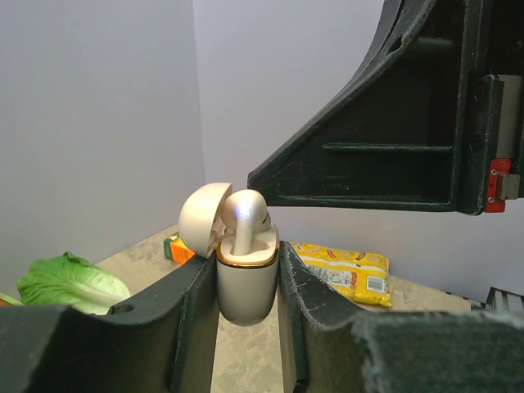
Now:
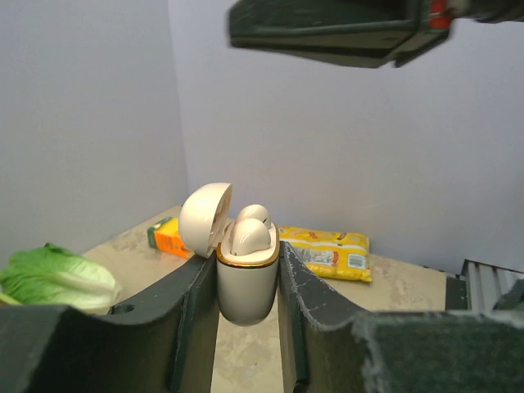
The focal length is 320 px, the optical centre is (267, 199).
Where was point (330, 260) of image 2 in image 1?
[348, 282]
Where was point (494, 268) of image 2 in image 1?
[522, 297]
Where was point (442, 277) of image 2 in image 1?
[466, 304]
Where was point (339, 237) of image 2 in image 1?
[358, 257]
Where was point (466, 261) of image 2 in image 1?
[492, 289]
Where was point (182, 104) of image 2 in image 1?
[203, 115]
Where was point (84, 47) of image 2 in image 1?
[111, 59]
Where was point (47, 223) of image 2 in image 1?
[67, 231]
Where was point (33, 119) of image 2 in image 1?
[58, 129]
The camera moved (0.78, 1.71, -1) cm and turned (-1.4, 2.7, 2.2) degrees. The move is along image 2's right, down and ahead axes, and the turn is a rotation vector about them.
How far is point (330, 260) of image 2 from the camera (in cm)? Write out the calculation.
In image 1: (348, 282)
Lens distortion: small
Corrected for the turn = (348, 282) rotated by (1.4, -2.7, -2.2) degrees = (335, 270)
Shift in y = 270 − 260 = 10 px
Pixels from centre = 270 − 199 = 71 px
Depth = (focal length × move down − pixels from centre × move ahead) ÷ shift = (320 × 1.71 − 71 × (-1)) ÷ 10 = (547.2 − (-71)) ÷ 10 = 618.2 ÷ 10 = 61.8 cm
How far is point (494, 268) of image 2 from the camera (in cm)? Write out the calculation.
In image 1: (522, 297)
Lens distortion: small
Corrected for the turn = (522, 297) rotated by (1.4, -2.7, -2.2) degrees = (500, 276)
Shift in y = 276 − 268 = 8 px, too small to triangulate
Estimated depth ≈ 62.3 cm
